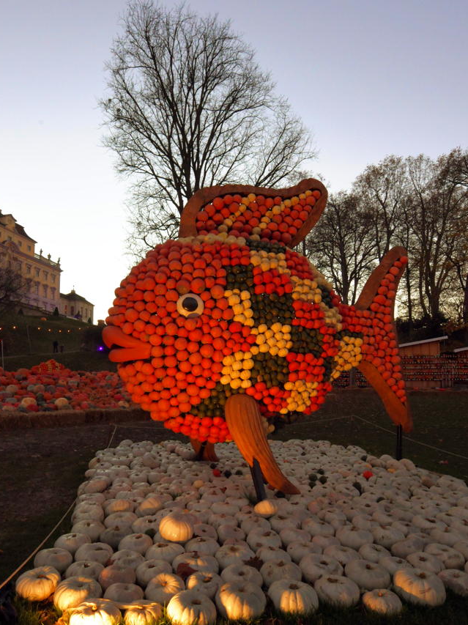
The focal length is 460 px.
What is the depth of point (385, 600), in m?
2.689
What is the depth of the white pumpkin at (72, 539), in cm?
341.4
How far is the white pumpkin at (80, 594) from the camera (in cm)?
268.6
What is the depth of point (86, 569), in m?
2.969
